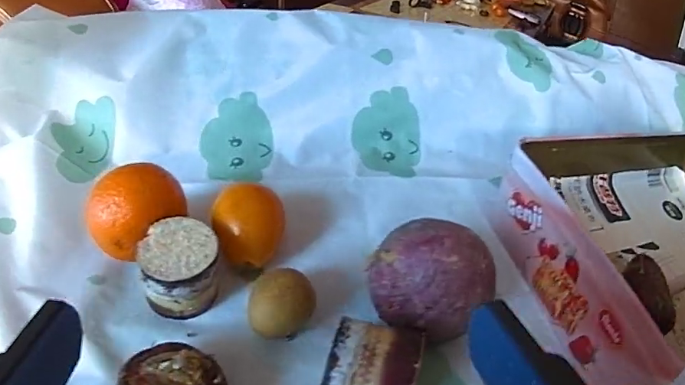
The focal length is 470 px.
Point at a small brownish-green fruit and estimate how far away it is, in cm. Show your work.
Pixel: (282, 303)
Edge pixels: (281, 267), (281, 338)
Apparent size = 338 - 267 = 71 px
Real size: about 2.8 cm
Distance = focal length * real size / apparent size = 470 * 2.8 / 71 = 18.5 cm
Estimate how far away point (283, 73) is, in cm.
29.5
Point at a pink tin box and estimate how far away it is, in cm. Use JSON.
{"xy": [539, 259], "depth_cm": 18.9}
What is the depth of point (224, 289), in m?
0.202
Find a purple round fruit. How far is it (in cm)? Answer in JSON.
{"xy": [430, 279], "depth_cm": 15.4}
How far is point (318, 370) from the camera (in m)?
0.167
